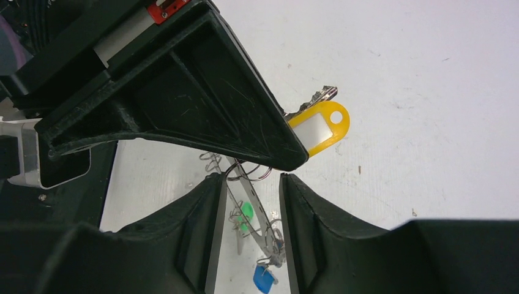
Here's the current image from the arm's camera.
[INFO] the yellow key tag located at 319,125 est. width (metres): 0.027
[INFO] the yellow key tag located at 319,125 distance to camera (metres): 0.131
